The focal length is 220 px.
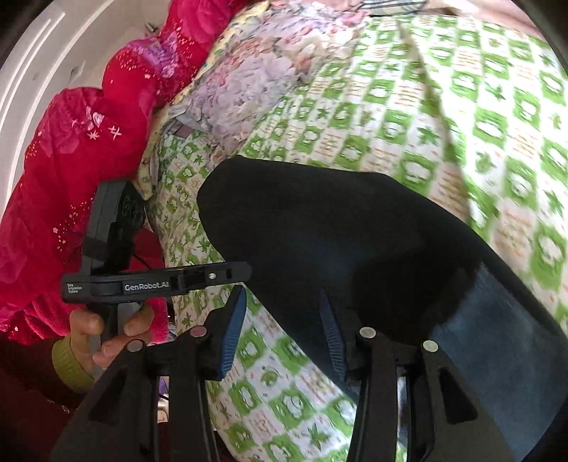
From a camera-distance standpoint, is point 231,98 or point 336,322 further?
point 231,98

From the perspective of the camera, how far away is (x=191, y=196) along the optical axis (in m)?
0.43

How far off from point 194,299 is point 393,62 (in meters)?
0.46

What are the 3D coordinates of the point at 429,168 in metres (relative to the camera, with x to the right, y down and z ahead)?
(0.131, -0.058, 0.155)

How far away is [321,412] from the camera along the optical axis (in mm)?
138

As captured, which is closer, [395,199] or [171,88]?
[395,199]

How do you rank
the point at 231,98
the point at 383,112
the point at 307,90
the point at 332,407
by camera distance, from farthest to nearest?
the point at 231,98 → the point at 307,90 → the point at 383,112 → the point at 332,407

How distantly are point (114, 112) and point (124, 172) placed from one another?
136 mm

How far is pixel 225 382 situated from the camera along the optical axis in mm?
214

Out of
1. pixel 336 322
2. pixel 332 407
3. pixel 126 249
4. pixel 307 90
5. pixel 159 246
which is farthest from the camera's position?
pixel 159 246

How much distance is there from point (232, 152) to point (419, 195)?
13.49 inches

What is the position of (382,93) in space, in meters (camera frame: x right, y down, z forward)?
(0.122, -0.171, 0.204)

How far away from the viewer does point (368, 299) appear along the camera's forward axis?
0.468 feet

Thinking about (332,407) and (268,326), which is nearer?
(332,407)

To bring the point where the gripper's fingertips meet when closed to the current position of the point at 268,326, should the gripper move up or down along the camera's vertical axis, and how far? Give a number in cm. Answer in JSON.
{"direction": "down", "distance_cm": 5.8}

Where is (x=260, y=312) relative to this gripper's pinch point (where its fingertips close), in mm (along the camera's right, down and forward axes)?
(-24, 48, 96)

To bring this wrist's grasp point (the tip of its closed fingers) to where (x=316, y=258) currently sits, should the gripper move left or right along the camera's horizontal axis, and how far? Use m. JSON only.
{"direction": "right", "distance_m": 0.028}

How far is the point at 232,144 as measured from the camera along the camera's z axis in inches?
14.82

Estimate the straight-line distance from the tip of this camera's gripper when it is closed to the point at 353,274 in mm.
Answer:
59

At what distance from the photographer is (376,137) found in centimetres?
20.2

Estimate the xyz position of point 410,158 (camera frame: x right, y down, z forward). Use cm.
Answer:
(12.1, -7.1, 17.1)

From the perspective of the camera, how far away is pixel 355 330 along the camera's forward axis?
0.08 m

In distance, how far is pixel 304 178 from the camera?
21.8 centimetres

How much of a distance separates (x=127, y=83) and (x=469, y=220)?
561 millimetres

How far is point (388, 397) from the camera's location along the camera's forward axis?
44 mm

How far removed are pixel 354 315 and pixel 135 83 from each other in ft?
1.66

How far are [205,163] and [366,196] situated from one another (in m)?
0.41
